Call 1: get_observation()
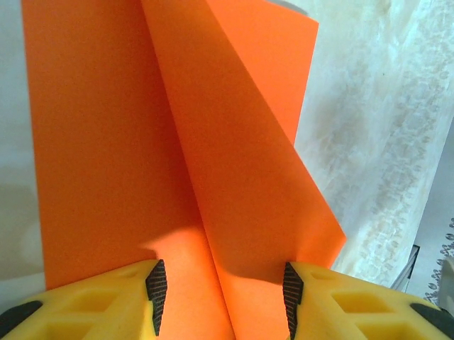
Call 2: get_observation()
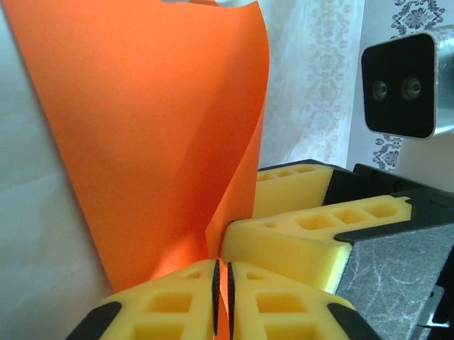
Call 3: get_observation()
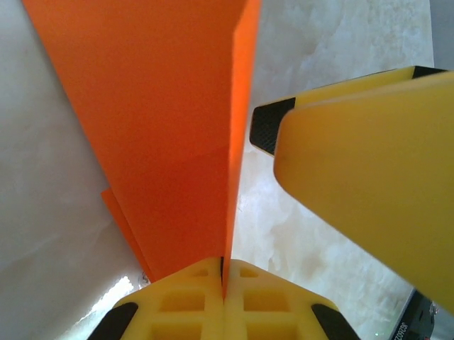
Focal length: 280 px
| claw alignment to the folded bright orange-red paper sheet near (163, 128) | left by 2 centimeters, up by 4 centimeters |
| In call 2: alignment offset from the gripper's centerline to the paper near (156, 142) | left by 2 centimeters, up by 4 centimeters |
